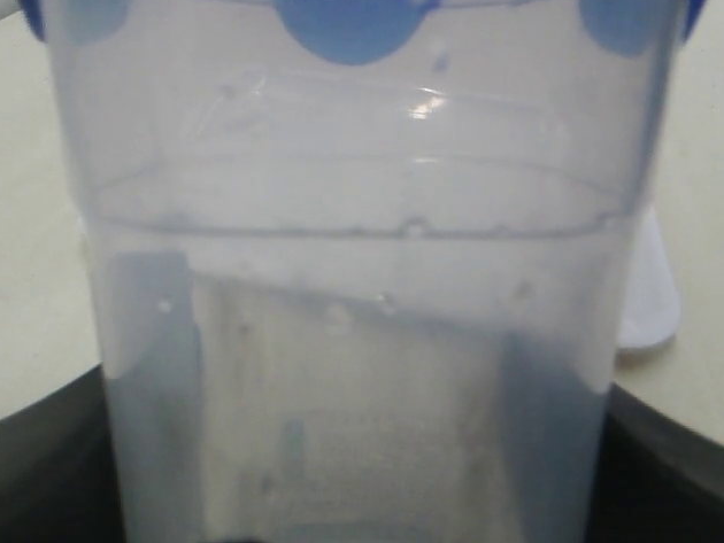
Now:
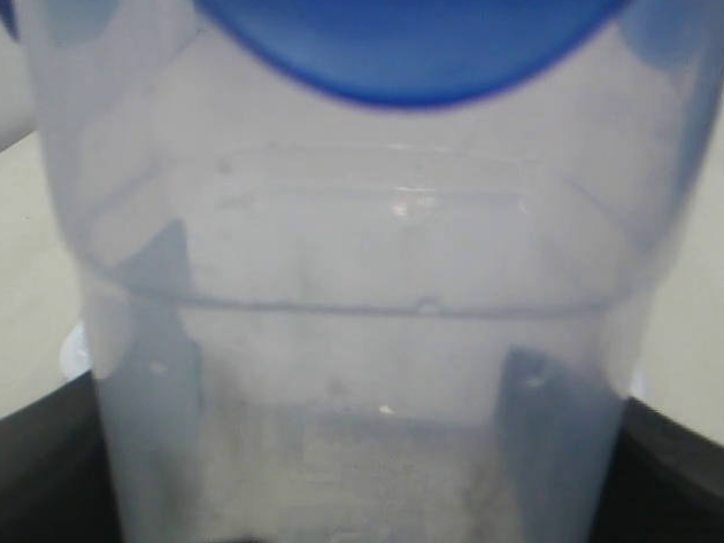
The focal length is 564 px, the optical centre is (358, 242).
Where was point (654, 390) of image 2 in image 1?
[685, 323]
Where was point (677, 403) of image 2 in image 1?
[707, 338]
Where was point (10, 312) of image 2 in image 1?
[20, 178]
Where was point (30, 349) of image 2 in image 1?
[40, 216]
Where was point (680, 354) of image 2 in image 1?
[716, 291]
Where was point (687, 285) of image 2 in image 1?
out of view
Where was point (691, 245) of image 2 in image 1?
out of view
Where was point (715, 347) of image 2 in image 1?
out of view
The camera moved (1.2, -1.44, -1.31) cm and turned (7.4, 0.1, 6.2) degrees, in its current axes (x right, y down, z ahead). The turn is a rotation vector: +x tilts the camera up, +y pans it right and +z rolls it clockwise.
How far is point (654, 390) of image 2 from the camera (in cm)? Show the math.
Match in image 1: (685, 323)
Lens distortion: small
Corrected for the turn = (685, 323) rotated by (-7.4, -0.1, -6.2) degrees = (702, 362)
Disparity in x = 702 - 654 = 48 px
Pixels from centre = 702 - 358 = 344 px
Depth = (focal length · move right - pixels from centre · move ahead) / disparity = (564 · 1.2 - 344 · (-1.31)) / 48 = (676.8 - (-450.64)) / 48 = 1127.44 / 48 = 23.5 cm
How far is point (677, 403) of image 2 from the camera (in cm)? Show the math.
Match in image 1: (707, 338)
Lens distortion: small
Corrected for the turn = (707, 338) rotated by (-7.4, -0.1, -6.2) degrees = (727, 375)
Disparity in x = 727 - 677 = 50 px
Pixels from centre = 727 - 358 = 369 px
Depth = (focal length · move right - pixels from centre · move ahead) / disparity = (564 · 1.2 - 369 · (-1.31)) / 50 = (676.8 - (-483.39)) / 50 = 1160.19 / 50 = 23.2 cm
